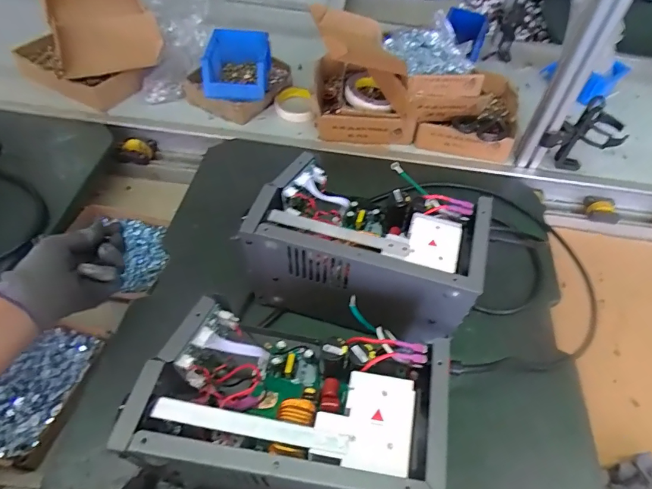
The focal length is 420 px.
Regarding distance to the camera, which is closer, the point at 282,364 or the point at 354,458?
the point at 354,458

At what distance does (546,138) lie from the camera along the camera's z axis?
70.1 centimetres

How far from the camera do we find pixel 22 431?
0.54 m

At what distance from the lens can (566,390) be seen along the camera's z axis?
20.03 inches

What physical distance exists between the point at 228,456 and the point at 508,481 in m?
0.32

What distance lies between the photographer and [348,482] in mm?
316

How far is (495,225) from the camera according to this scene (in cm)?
65.5

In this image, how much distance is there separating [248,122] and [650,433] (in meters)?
0.83

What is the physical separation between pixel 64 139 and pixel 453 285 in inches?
27.43

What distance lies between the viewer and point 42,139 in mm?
764

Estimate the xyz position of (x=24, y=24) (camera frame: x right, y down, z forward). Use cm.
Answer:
(-73.0, -53.7, 110.5)

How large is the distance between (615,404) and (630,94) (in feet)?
2.65

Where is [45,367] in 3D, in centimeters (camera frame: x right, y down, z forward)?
(-36.8, 16.3, 59.8)

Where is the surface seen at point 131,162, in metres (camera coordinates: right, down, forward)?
(-0.349, -0.150, 0.801)

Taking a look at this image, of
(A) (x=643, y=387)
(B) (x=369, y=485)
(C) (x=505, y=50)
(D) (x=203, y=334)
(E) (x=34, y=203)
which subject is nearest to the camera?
(B) (x=369, y=485)

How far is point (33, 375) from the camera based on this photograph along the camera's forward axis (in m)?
0.59

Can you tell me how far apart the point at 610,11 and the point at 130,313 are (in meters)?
0.77

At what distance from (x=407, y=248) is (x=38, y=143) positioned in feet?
2.20

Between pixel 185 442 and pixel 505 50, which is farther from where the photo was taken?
pixel 505 50

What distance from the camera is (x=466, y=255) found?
0.45m

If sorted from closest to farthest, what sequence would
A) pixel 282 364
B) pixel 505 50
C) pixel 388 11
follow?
1. pixel 282 364
2. pixel 505 50
3. pixel 388 11

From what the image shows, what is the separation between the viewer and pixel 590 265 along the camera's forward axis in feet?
2.31

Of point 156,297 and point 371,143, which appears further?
point 371,143
